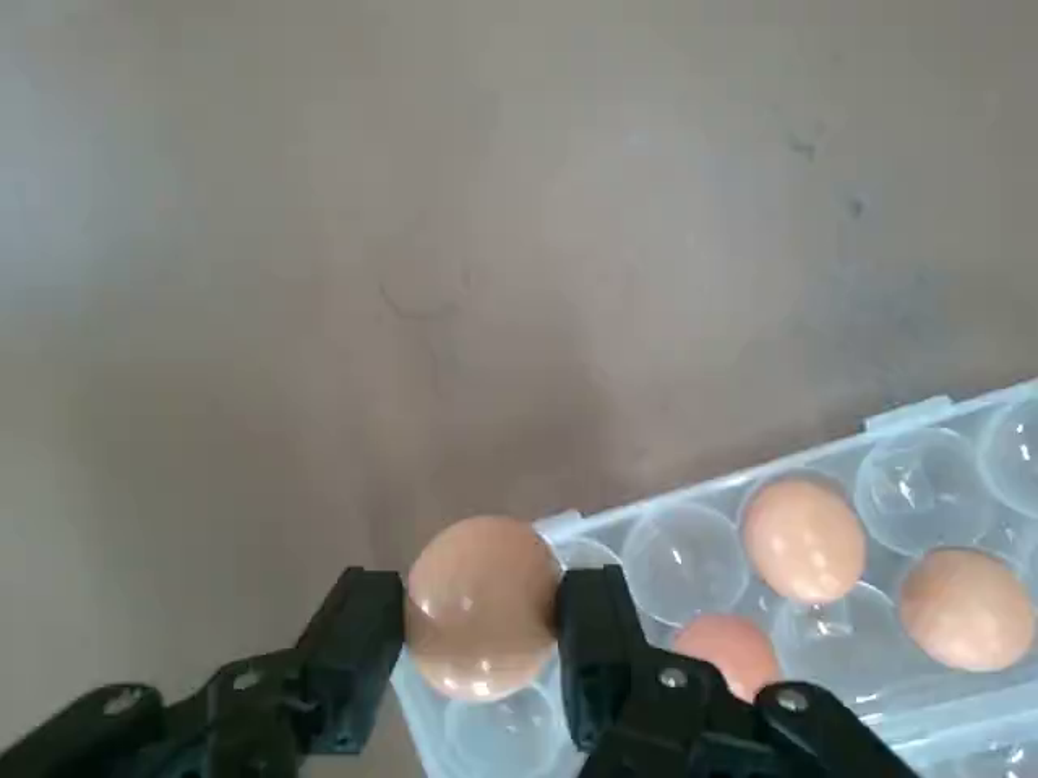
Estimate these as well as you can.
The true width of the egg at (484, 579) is 30 mm.
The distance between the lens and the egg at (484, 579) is 128 mm.
